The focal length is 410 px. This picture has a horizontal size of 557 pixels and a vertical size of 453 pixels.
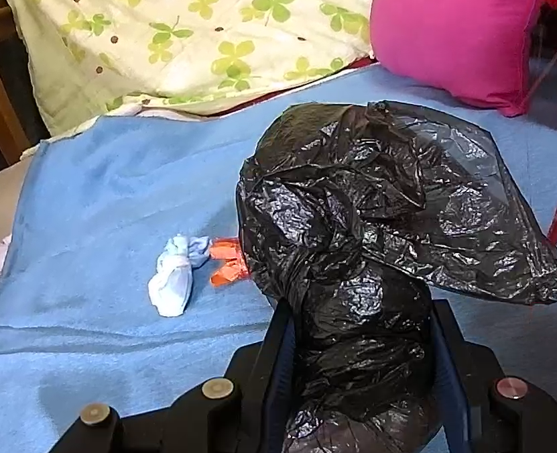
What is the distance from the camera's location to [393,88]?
1.901ft

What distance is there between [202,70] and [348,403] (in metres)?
0.828

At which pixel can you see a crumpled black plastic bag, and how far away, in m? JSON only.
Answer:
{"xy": [380, 209], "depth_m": 0.104}

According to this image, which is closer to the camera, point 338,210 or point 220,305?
point 338,210

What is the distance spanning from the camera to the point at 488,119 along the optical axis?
40.2cm

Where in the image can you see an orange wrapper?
[230,260]

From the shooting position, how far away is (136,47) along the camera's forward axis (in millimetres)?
806

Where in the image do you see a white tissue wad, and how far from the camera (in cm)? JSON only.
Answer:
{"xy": [175, 272], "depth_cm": 34.6}

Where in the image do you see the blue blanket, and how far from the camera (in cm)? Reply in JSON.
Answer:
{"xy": [92, 316], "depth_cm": 37.3}

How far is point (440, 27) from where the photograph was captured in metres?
0.448

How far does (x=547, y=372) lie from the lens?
0.585ft

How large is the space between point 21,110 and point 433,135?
1.123m

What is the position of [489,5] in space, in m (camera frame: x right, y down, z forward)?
(0.233, -0.256, 0.375)

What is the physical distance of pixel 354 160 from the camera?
0.109m

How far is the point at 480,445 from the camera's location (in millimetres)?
62

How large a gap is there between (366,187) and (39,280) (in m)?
0.509

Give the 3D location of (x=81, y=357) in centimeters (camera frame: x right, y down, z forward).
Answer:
(-18.2, 11.7, 32.7)

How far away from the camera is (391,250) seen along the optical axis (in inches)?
3.97

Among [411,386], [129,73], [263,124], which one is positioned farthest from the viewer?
[129,73]

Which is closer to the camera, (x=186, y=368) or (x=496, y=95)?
(x=186, y=368)

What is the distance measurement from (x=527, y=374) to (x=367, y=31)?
818mm
